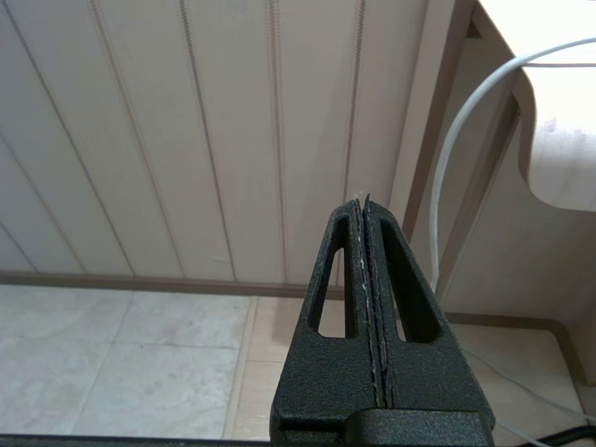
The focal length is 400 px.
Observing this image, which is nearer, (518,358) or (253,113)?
(253,113)

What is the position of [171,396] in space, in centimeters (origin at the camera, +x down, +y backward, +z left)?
(33.6, -78.6, 24.4)

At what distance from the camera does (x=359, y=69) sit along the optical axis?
0.58 metres

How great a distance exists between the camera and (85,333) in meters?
0.88

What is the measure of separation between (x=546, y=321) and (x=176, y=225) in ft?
2.75

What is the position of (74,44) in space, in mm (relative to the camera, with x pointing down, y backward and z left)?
(-251, -582, 312)

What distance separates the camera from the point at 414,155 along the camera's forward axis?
1.831ft

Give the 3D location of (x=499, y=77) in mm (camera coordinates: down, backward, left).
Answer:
(-94, -250, -130)

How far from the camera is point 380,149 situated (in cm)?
66.7

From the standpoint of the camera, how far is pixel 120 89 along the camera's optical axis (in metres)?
0.62

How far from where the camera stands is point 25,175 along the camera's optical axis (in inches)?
29.73

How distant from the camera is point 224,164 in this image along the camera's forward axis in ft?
2.33

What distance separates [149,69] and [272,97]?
180mm

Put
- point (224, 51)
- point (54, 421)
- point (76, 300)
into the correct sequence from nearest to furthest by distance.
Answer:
point (224, 51) < point (54, 421) < point (76, 300)

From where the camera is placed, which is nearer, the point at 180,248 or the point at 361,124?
the point at 361,124

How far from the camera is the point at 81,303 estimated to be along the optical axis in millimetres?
932

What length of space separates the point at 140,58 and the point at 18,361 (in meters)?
0.68

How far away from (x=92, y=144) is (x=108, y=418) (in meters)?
0.50

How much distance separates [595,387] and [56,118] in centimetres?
111.9

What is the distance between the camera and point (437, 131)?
1.626 feet

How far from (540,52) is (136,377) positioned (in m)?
0.85

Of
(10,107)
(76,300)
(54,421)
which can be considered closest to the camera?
(10,107)

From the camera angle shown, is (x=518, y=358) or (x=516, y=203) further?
(x=518, y=358)
